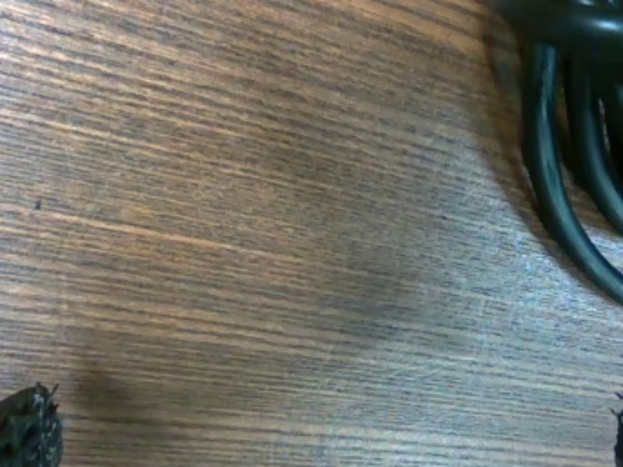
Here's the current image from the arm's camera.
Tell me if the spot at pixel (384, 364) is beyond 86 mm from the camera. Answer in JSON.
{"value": true}
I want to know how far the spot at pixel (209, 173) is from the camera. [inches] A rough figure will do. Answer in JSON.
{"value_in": 4}
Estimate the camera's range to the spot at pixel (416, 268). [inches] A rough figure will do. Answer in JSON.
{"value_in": 5}
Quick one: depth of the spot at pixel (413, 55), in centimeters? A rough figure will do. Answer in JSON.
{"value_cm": 11}
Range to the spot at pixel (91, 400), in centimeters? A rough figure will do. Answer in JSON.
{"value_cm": 11}
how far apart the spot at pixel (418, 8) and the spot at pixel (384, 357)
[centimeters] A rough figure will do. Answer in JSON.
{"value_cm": 7}
